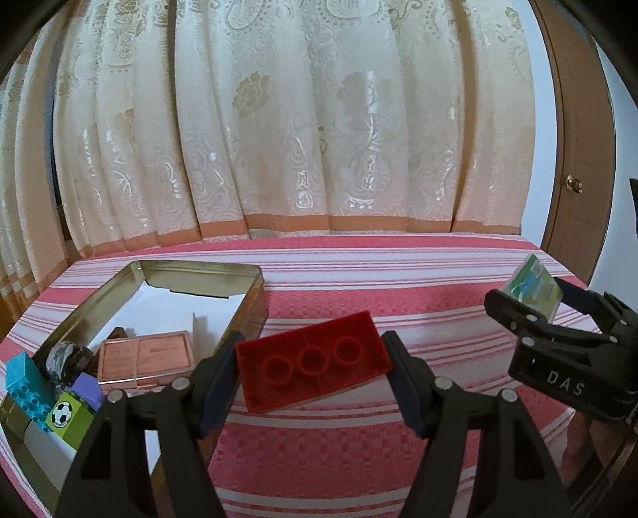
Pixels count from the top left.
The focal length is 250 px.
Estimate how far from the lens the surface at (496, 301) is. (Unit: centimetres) Looks like 12.3 cm.
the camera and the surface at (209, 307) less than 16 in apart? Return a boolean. True
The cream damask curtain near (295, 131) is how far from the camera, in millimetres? Roughly 337 mm from the viewpoint.
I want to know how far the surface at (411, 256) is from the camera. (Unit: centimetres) Around 36.6 cm.
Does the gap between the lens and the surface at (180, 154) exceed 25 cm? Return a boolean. True
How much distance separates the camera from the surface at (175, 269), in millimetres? It's roughly 263 mm from the lens.
